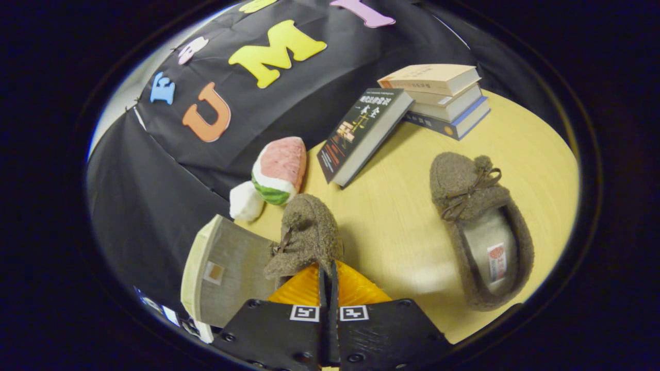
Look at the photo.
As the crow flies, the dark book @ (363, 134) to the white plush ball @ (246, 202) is 44 cm.
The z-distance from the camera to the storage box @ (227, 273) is 21 cm.
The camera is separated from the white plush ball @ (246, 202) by 50 cm.
